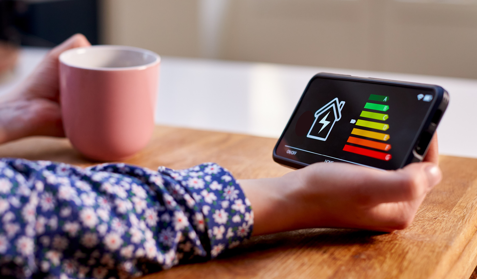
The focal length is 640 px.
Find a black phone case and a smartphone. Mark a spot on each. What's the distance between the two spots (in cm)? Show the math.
Black phone case: at (420, 135), depth ≈ 49.6 cm
Smartphone: at (362, 123), depth ≈ 53.2 cm
Gap in the image plane ≈ 3.9 cm
Depth gap = 53.2 − 49.6 = 3.6 cm
Distance = √(gap in the image plane² + depth gap²) = √(3.9² + 3.6²) = 5.3 cm
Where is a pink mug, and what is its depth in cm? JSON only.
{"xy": [108, 99], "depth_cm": 61.9}
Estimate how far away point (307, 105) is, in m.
0.58
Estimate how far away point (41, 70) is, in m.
0.73
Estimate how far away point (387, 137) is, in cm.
51.1
